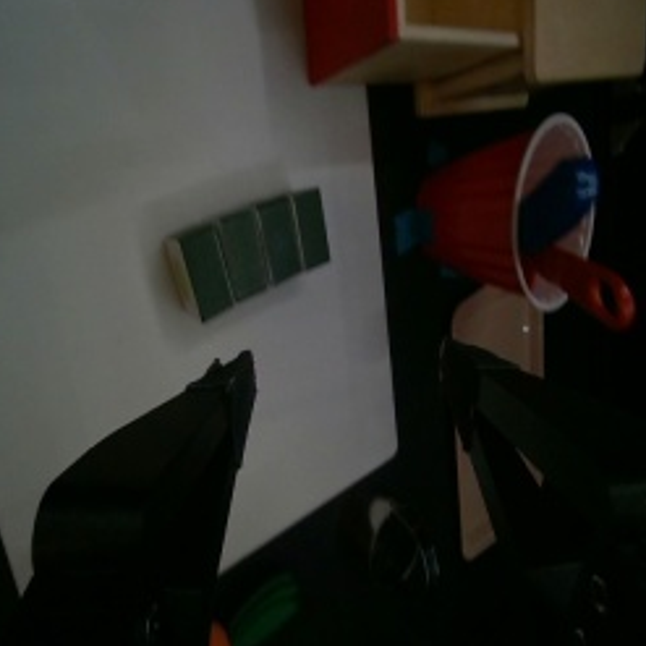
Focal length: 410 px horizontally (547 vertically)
Measured from the camera, the farther of the dark green sushi roll near x=249, y=255 and pixel x=644, y=511 is the dark green sushi roll near x=249, y=255.
Measured point to point, the dark green sushi roll near x=249, y=255 and pixel x=644, y=511 are 0.20 m apart.
The white cutting board near x=150, y=145 has a depth from the camera of 0.24 m.
The distance between the camera and pixel x=103, y=150 comes out to 0.22 m.
Pixel x=419, y=587 sits 0.34 m from the camera.
Seen from the camera, of pixel x=372, y=176 and pixel x=192, y=100 the further one is pixel x=372, y=176.
Pixel x=302, y=354 appears at a camera distance of 0.31 m.
Pixel x=187, y=336 lies at roughly 0.26 m from the camera.
